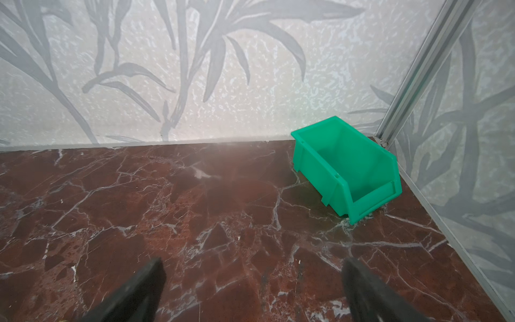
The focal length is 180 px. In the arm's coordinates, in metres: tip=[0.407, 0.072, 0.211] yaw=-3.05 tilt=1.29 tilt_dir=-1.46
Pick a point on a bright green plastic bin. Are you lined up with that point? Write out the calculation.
Bright green plastic bin: pixel (320, 169)
Where the gripper would land if lowered straight down: below the picture
Error right in the picture ≈ 0.121 m
Error up in the picture ≈ 0.195 m
Picture right, in the arm's axes = (cos(yaw), sin(yaw)) = (cos(-3.05), sin(-3.05)) = (-0.996, -0.091)
Picture up, in the arm's axes = (-sin(yaw), cos(yaw)) = (0.091, -0.996)
Move = error right × picture right + error up × picture up = 0.121 × (-0.996, -0.091) + 0.195 × (0.091, -0.996) = (-0.103, -0.205) m
Target = tip + move = (0.407, 0.072) + (-0.103, -0.205) = (0.304, -0.133) m
Distance to move = √((-0.103)² + (-0.205)²) = 0.229 m
Lined up (within 0.02 m)? 0.229 ≥ 0.02, so no
